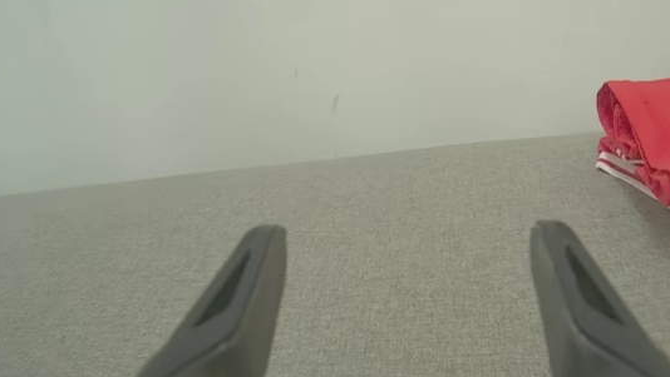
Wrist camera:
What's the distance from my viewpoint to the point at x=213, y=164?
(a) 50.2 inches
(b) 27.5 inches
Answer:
(b)
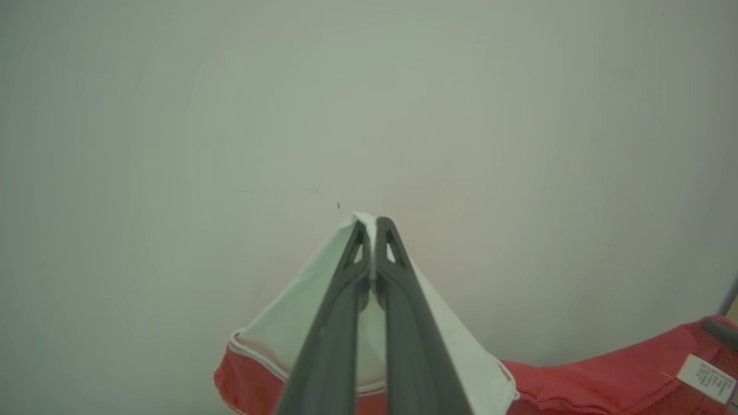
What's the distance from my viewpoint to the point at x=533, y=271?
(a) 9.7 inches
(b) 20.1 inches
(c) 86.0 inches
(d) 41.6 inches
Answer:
(b)
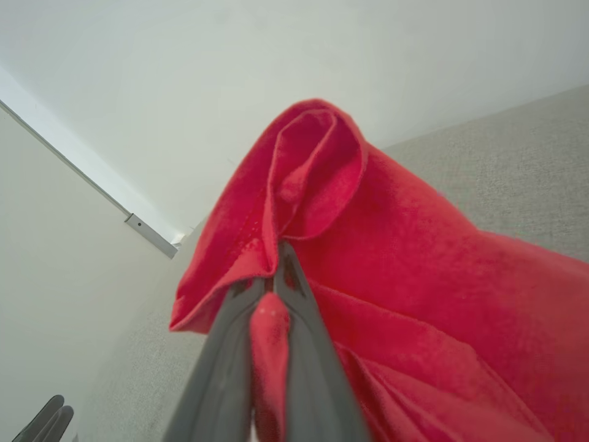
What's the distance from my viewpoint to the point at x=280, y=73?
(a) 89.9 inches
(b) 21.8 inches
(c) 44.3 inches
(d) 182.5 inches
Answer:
(b)
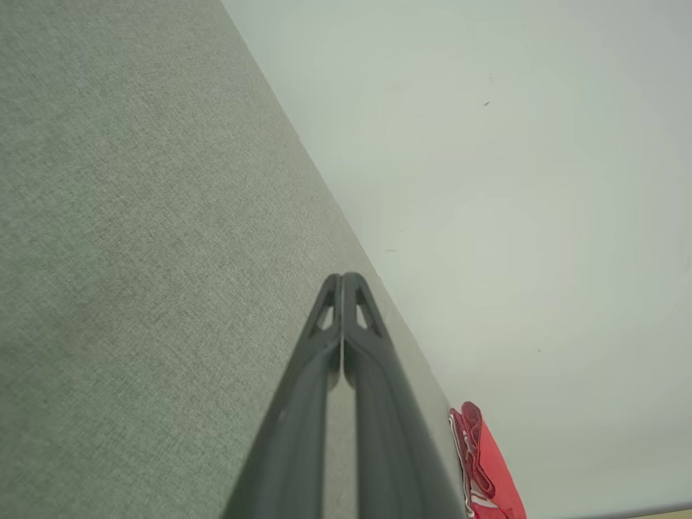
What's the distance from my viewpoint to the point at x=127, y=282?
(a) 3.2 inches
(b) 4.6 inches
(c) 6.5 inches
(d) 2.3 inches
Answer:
(c)
